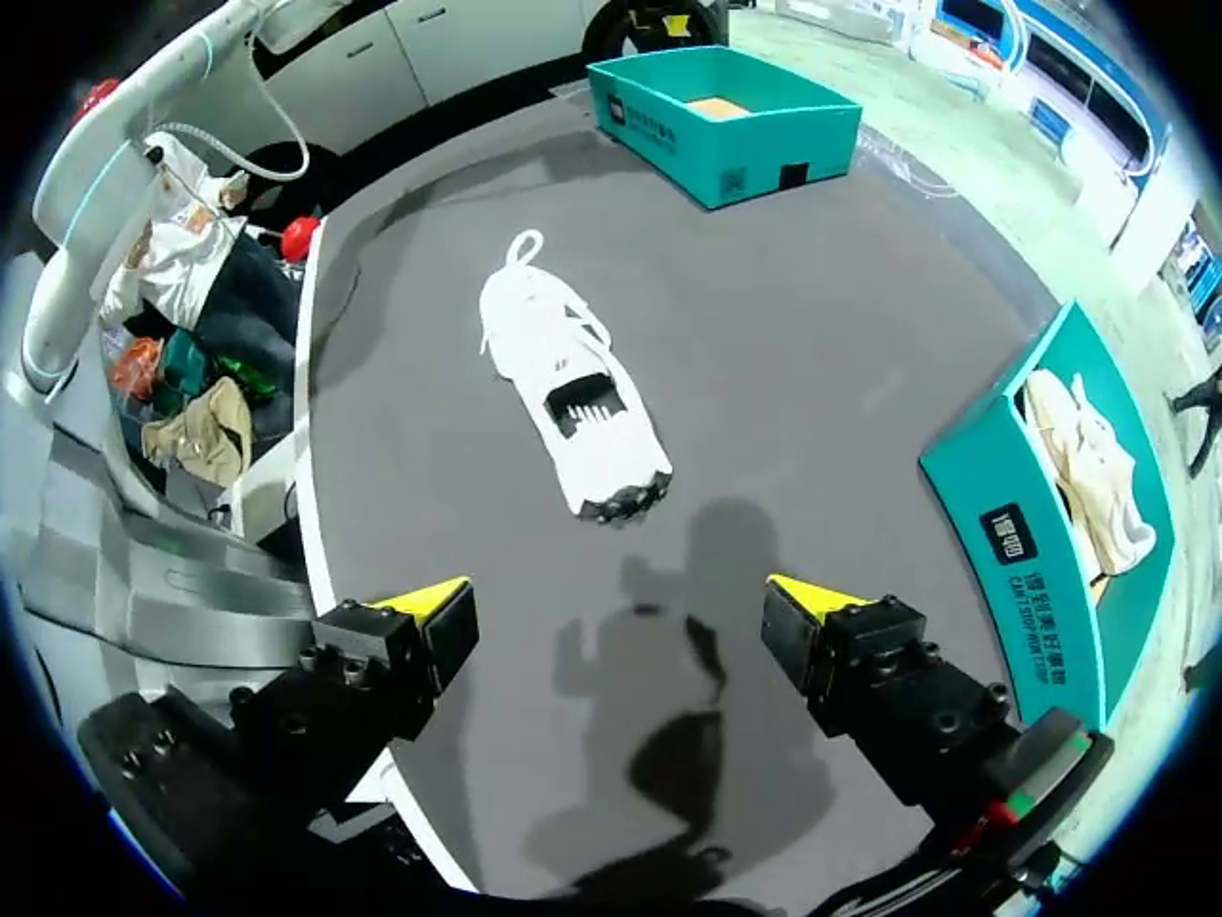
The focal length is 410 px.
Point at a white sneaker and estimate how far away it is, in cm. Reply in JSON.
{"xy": [548, 344], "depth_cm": 31.2}
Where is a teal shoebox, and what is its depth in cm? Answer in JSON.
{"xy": [728, 123], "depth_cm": 34.9}
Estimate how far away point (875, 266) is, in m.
0.411
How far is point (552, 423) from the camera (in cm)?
29.1
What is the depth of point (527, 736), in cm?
27.9
